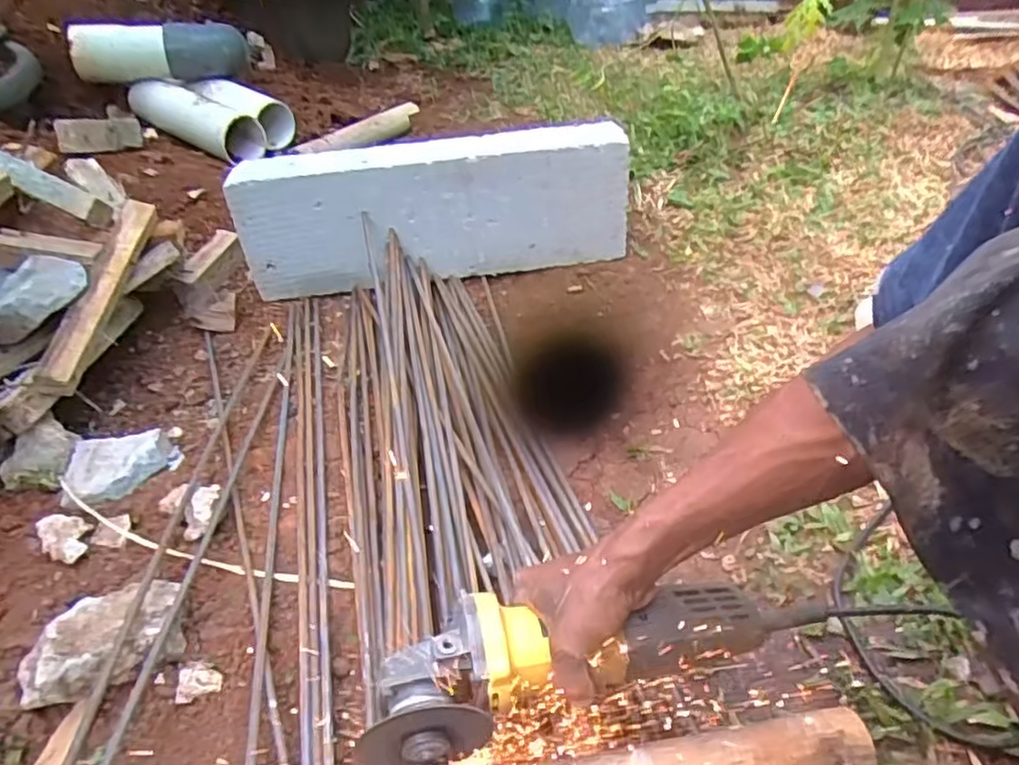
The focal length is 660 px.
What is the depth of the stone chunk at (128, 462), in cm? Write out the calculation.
Endpoints: (61, 478), (181, 459)
True size ~ 13.8 cm
Apparent size = sqrt((181 - 61)**2 + (478 - 459)**2) = 121 px
Depth = focal length * true size / apparent size = 660 * 13.8 / 121 = 75.3 cm
